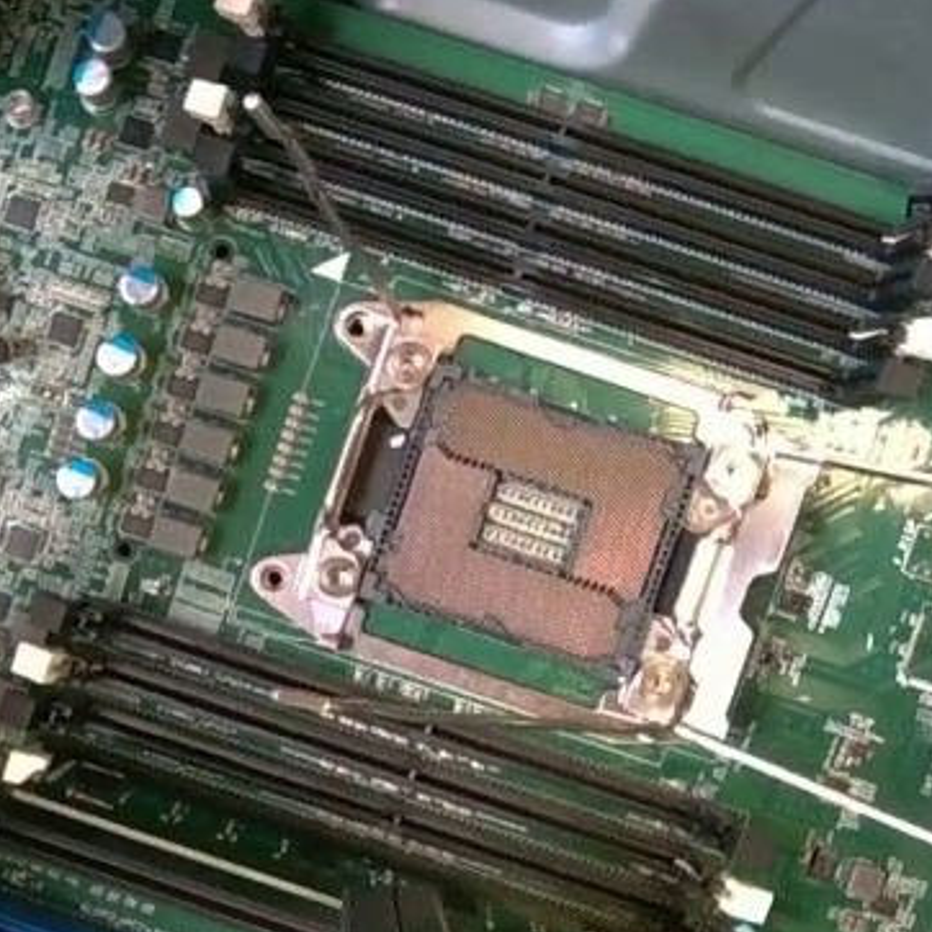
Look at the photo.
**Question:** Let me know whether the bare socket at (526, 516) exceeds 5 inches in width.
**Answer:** no

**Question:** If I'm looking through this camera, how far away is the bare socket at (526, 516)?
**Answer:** 21.3 centimeters, roughly.

